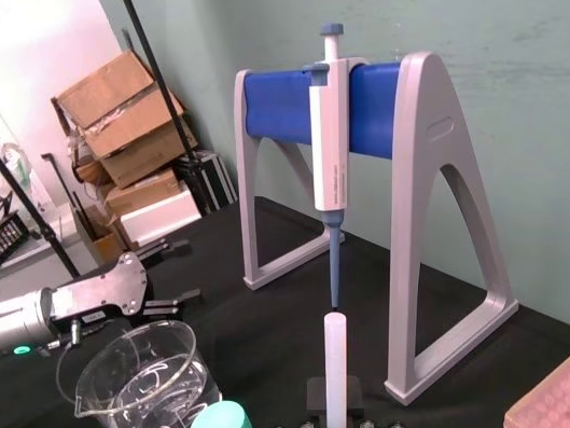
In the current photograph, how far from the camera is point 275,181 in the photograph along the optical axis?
1503 mm

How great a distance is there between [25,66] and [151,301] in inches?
92.68

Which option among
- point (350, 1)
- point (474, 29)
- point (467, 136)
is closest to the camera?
point (467, 136)

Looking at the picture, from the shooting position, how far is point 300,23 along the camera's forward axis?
976mm

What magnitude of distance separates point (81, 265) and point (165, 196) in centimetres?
58.8

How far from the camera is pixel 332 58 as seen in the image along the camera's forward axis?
0.330 metres

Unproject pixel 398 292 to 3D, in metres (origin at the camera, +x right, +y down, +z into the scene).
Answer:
(0.089, 0.062, 0.328)

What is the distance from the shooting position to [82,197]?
2526mm

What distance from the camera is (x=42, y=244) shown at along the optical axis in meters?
1.245

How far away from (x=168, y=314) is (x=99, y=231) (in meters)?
2.172

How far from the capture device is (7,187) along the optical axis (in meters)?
1.301

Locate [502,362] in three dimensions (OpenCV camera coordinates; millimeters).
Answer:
(194, 133, 361)

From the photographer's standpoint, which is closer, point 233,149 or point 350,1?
point 350,1

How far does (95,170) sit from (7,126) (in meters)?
0.641

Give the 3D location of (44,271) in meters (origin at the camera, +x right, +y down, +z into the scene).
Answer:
(-0.679, 0.163, 1.224)

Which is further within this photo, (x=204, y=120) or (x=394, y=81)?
(x=204, y=120)

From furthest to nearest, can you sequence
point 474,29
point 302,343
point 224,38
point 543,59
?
point 224,38 > point 474,29 > point 543,59 > point 302,343

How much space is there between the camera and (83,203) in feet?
8.295

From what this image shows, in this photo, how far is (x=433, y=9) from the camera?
0.670 metres

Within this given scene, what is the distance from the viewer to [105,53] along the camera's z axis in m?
2.426

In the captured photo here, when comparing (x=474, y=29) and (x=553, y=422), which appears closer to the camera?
(x=553, y=422)

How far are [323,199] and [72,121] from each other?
5.417 ft

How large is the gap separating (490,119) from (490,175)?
100mm
